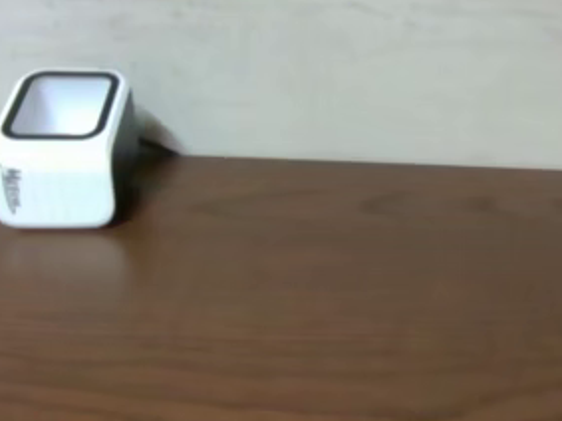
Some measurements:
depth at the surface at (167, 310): 42cm
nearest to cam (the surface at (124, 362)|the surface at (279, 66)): the surface at (124, 362)
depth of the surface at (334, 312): 40cm
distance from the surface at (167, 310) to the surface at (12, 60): 32cm
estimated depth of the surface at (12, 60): 62cm
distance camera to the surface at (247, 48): 58cm
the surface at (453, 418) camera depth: 32cm
